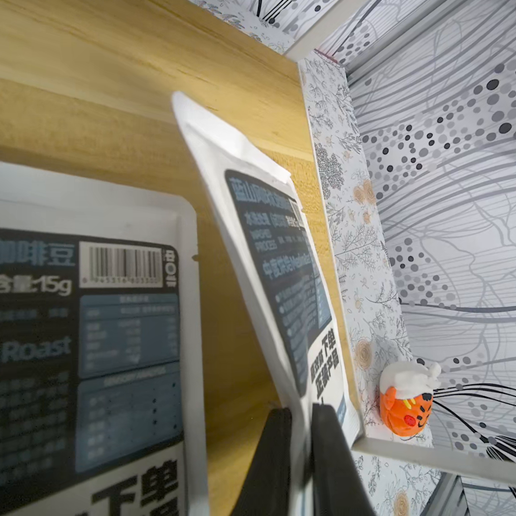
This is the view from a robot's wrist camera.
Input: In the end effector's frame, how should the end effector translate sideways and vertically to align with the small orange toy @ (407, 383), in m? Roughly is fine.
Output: right: 0.15 meters, then down: 0.26 meters
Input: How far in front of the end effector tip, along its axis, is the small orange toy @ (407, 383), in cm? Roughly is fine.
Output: around 23 centimeters
